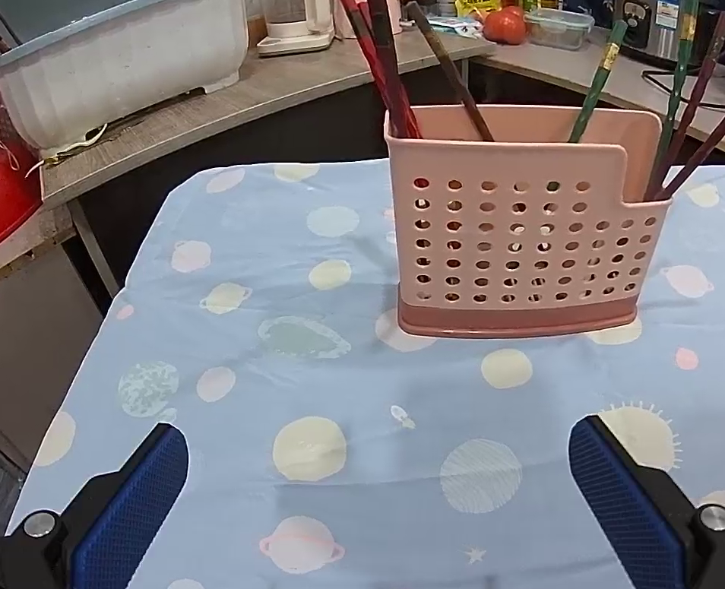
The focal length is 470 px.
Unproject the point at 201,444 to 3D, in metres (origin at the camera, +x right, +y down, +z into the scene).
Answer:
(-0.105, 0.098, 0.282)

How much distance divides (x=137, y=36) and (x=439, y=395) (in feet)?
1.936

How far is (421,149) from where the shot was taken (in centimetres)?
24.3

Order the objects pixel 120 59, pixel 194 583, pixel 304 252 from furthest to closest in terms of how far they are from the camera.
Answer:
pixel 120 59, pixel 304 252, pixel 194 583

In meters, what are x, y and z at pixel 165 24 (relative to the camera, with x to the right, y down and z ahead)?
(-0.276, -0.371, 0.529)

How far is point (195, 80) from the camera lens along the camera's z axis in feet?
2.062

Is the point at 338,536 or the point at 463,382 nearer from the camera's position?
the point at 338,536

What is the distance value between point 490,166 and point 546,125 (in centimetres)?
7.9

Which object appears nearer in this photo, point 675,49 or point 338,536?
point 338,536

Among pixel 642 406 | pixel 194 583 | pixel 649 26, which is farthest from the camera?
pixel 649 26

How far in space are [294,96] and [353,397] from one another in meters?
0.471

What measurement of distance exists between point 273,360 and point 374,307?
8.7cm

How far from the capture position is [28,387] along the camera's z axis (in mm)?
603

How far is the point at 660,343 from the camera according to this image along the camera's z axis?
295 mm

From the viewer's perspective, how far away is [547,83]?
0.797 meters

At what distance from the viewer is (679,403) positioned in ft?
0.846

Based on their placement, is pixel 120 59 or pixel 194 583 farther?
pixel 120 59

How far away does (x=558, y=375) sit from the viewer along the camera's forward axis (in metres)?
0.293

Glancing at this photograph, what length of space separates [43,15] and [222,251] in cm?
58.8

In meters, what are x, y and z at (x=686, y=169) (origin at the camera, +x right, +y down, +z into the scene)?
(0.205, -0.078, 0.237)

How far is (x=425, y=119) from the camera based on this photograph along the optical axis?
0.287 meters

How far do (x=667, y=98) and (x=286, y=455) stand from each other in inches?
31.83

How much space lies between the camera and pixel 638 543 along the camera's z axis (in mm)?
64
